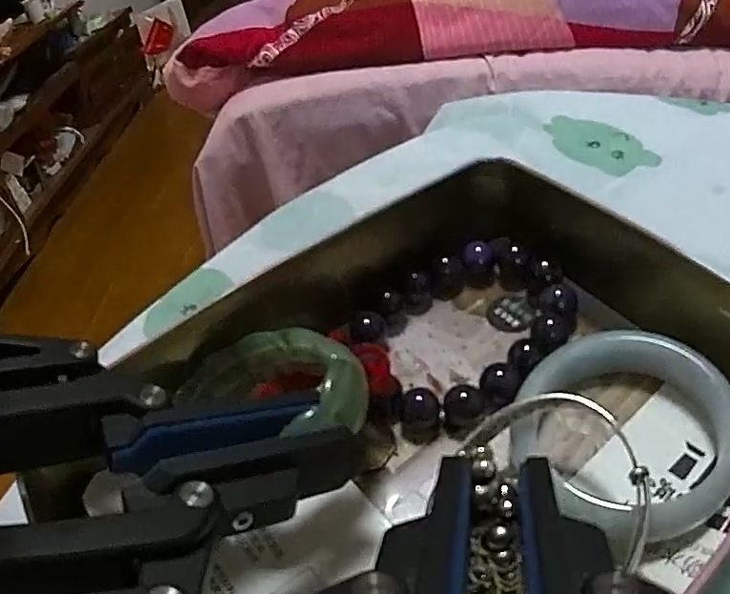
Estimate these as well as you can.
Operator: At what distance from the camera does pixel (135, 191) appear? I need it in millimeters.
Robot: 1650
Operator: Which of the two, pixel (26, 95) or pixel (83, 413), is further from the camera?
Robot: pixel (26, 95)
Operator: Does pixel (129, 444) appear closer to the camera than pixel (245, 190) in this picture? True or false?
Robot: true
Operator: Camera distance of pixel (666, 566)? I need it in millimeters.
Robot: 130
